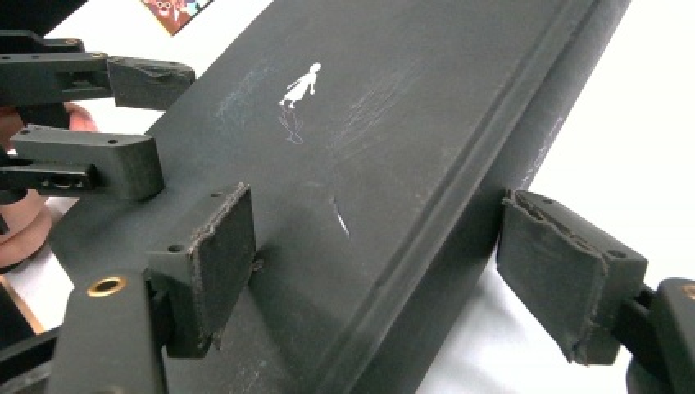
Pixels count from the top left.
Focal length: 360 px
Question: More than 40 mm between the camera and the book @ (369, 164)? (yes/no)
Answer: Yes.

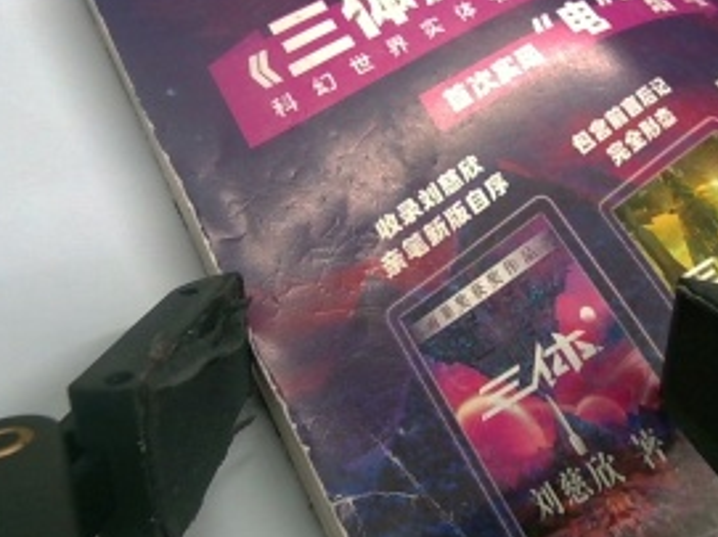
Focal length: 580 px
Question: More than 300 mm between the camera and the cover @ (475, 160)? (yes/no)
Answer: No.

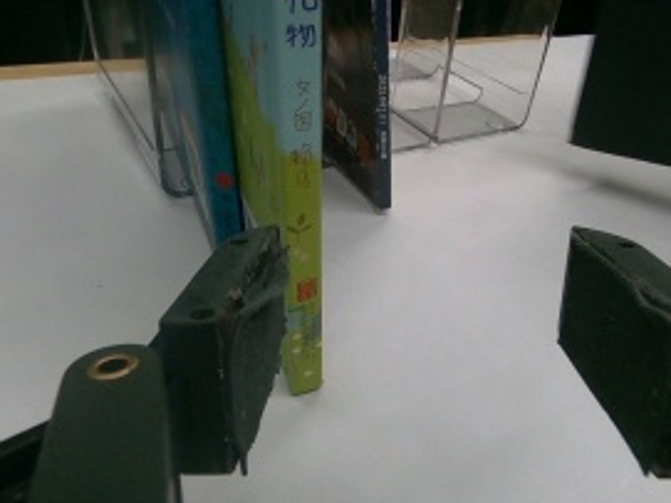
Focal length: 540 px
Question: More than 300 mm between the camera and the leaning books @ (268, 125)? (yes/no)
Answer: No.

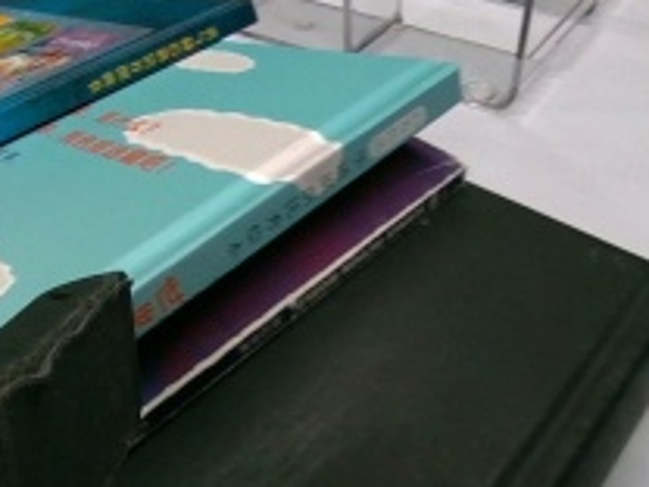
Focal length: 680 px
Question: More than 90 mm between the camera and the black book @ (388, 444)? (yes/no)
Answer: Yes.

